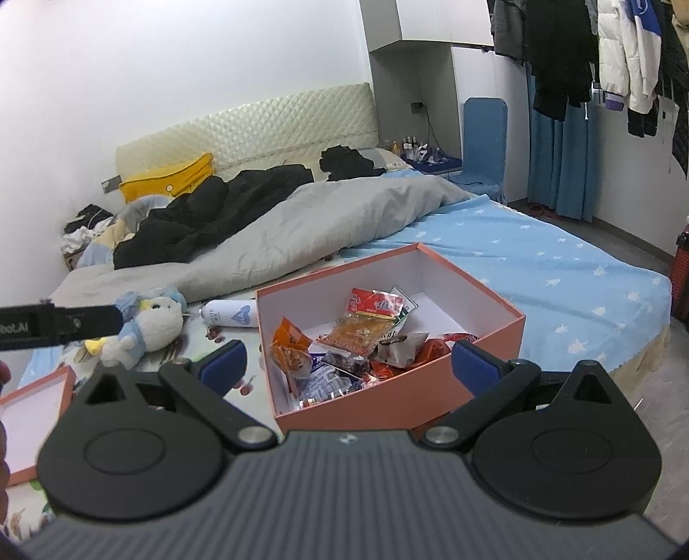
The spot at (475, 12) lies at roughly 1.50 m from the camera.
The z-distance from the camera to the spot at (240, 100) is 1.85 m.
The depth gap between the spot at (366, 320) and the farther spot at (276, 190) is 0.50 m.
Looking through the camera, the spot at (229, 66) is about 1.72 m away.
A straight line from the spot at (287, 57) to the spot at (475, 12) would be 1.33 m long.
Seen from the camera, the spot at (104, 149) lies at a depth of 1.65 m.
